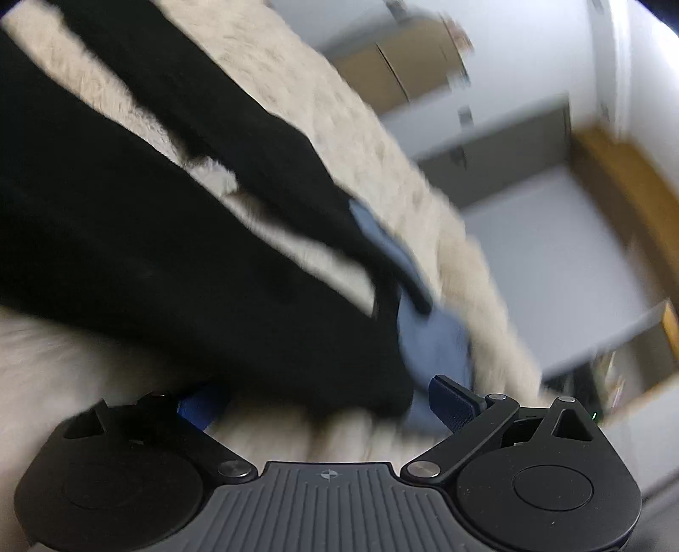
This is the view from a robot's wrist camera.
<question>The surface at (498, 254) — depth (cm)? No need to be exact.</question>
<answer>About 226 cm.</answer>
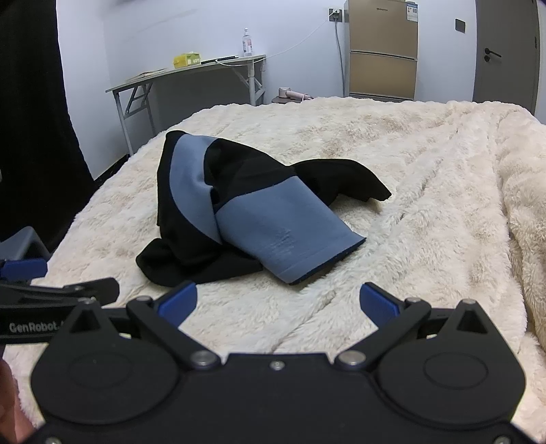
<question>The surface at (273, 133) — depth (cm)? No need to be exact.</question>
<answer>About 61 cm.</answer>
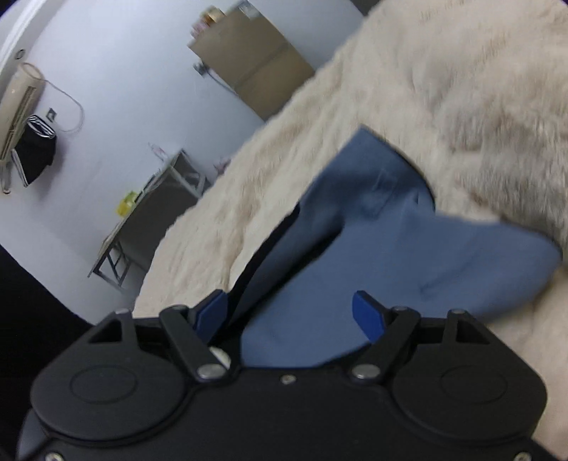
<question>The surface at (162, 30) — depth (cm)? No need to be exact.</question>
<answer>About 115 cm.</answer>
